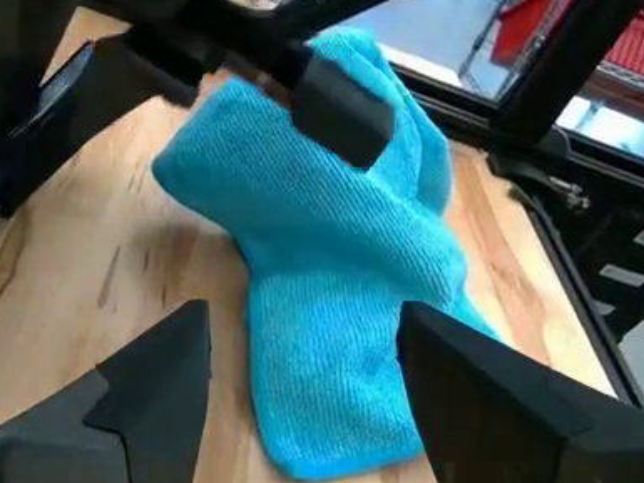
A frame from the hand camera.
Which lies at the greater depth: the spot at pixel [173, 381] or the spot at pixel [572, 14]?
=> The farther one is the spot at pixel [572, 14].
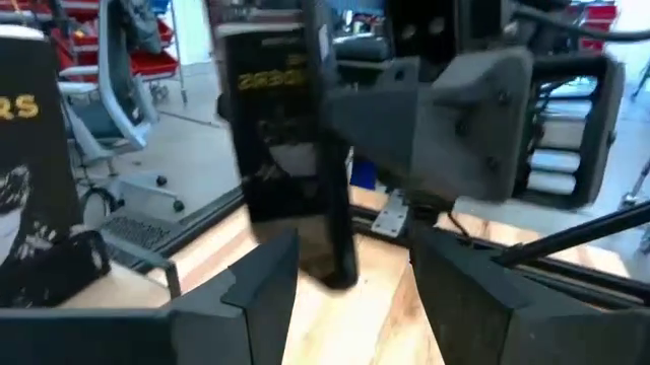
Which lies at the greater depth: the spot at pixel [119, 120] or the spot at pixel [400, 168]?
=> The farther one is the spot at pixel [119, 120].
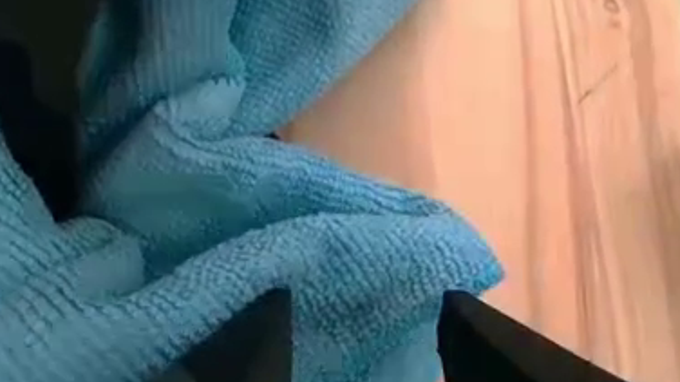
Which lies at the greater depth: the spot at pixel [436, 98] or the spot at pixel [655, 6]?
=> The farther one is the spot at pixel [655, 6].
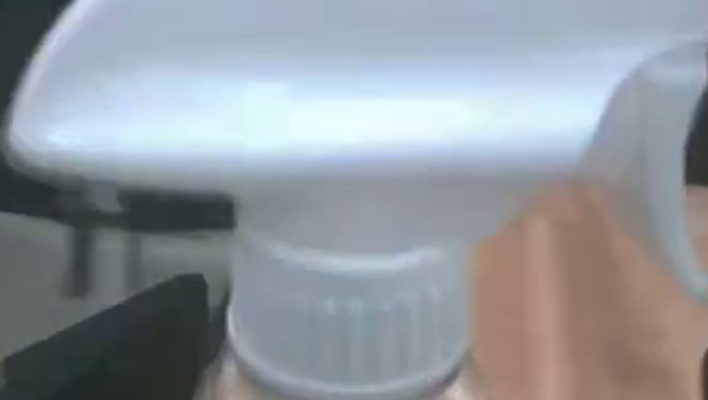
Which lies at the greater depth: the spot at pixel [596, 368] or the spot at pixel [126, 336]?
=> The farther one is the spot at pixel [596, 368].
